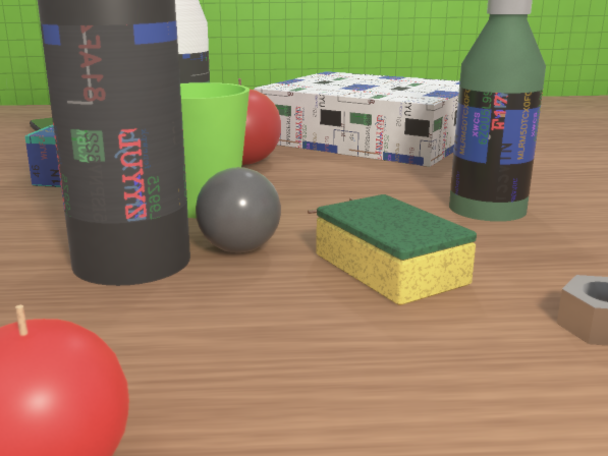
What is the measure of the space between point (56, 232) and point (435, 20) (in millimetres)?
727

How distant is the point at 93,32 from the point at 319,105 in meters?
0.37

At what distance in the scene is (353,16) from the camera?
0.99 m

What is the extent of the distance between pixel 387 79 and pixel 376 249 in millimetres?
445

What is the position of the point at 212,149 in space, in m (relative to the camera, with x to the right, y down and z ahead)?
(-0.067, -0.058, 0.476)

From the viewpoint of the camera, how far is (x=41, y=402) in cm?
19.9

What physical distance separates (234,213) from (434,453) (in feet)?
0.66

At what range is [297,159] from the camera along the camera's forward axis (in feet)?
2.19

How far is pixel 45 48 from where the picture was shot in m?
0.35

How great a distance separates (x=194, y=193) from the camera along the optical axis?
0.49 metres

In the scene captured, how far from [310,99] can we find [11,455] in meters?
0.54

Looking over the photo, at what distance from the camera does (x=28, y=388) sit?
0.655ft

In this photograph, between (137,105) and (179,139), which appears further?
(179,139)

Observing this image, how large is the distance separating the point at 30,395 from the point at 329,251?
0.24 meters

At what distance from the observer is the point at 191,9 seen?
0.54 m

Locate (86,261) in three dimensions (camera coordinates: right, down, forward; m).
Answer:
(-0.131, 0.020, 0.386)

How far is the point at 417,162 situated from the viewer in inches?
25.38

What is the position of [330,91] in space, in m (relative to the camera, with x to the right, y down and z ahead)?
(0.028, -0.146, 0.694)

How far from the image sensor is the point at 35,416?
19.8 cm
